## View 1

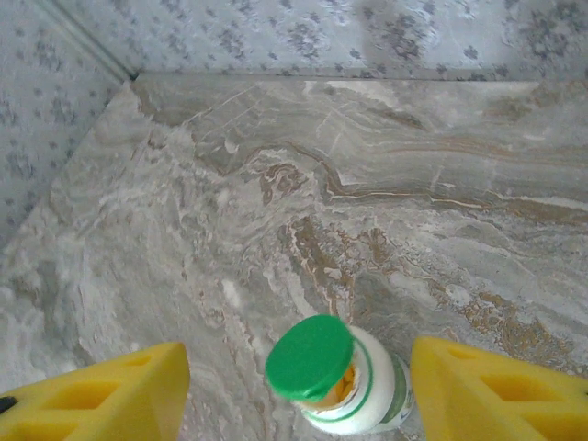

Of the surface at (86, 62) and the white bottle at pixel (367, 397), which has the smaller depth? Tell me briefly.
The white bottle at pixel (367, 397) is closest.
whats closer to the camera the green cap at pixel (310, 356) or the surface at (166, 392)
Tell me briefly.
That would be the surface at (166, 392).
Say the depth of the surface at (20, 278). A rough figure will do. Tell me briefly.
Its depth is about 48 cm.
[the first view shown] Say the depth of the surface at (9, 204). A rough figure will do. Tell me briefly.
About 59 cm.
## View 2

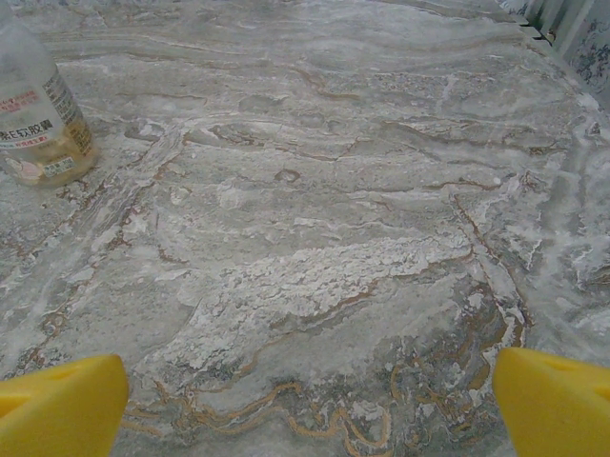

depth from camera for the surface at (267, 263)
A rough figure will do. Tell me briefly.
18 cm from the camera.
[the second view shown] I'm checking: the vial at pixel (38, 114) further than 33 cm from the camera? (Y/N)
N
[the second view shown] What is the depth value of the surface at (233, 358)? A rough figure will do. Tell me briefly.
Close to 15 cm.
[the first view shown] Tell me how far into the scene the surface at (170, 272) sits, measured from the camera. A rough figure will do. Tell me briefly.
Its depth is about 37 cm.
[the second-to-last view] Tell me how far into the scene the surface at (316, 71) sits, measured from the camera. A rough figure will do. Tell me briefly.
Somewhere near 43 cm.
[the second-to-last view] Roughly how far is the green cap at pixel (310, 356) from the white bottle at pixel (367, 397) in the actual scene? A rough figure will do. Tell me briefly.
Just about 3 cm.
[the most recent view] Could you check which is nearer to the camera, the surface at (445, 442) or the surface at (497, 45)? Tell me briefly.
Looks like the surface at (445, 442).
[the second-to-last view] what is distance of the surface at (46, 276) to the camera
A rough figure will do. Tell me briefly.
Estimated at 46 cm.
